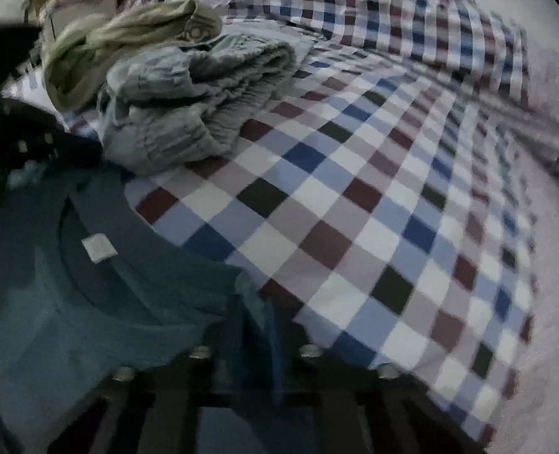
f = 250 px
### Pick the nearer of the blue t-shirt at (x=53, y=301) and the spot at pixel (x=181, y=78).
blue t-shirt at (x=53, y=301)

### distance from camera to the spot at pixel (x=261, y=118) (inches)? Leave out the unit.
8.0

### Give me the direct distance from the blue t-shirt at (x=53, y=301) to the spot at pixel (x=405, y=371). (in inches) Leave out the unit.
8.3

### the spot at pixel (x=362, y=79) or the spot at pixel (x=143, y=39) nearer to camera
spot at pixel (x=143, y=39)

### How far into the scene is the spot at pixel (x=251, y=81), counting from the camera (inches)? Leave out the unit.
8.3

